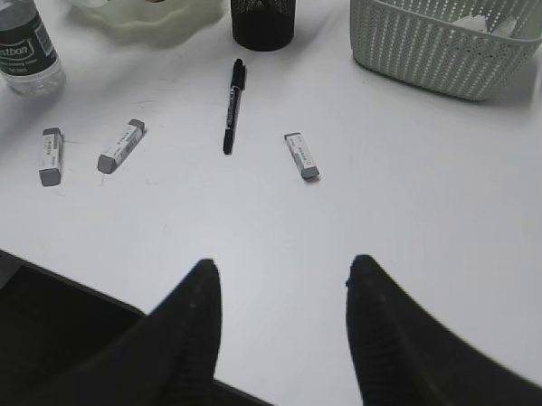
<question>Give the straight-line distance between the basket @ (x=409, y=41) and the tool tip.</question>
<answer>Close to 388 mm.</answer>
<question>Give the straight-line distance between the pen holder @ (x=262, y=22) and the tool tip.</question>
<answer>Close to 425 mm.</answer>
